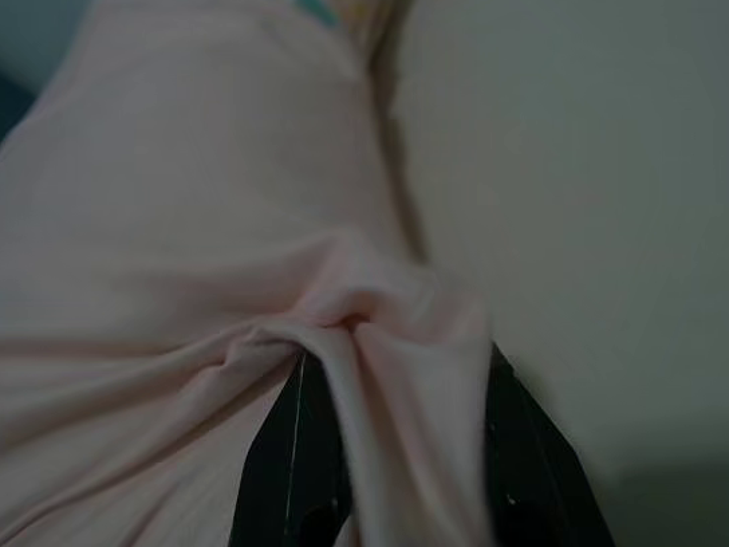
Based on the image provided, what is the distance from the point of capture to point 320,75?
7.96 inches

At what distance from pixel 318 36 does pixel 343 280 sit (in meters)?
0.15

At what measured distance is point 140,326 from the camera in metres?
0.12

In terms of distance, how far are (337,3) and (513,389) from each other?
0.21m

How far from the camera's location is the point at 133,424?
0.12m

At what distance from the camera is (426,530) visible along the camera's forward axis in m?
0.07

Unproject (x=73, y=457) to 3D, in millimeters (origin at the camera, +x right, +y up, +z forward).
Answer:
(-66, -41, 119)

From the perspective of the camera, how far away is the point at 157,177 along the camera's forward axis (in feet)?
0.49

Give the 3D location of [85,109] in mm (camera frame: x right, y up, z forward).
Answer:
(-101, 59, 191)

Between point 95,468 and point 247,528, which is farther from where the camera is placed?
point 95,468

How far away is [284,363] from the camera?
0.369 ft

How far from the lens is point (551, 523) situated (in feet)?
0.22

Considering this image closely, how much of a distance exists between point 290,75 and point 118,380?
124 mm

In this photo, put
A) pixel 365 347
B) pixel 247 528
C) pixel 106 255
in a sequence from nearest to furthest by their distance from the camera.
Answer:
1. pixel 247 528
2. pixel 365 347
3. pixel 106 255

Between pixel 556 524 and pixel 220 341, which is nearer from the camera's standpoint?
pixel 556 524

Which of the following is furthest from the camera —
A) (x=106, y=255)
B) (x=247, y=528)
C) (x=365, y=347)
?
(x=106, y=255)

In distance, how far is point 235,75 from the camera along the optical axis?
184 mm

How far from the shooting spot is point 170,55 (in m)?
0.20

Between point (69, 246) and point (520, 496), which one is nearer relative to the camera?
point (520, 496)

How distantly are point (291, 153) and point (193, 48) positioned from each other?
7.3 centimetres

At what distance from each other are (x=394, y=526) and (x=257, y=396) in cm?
5.1

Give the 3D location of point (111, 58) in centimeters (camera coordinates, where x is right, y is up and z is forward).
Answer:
(-10.1, 8.6, 21.0)

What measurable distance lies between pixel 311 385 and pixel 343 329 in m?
0.02
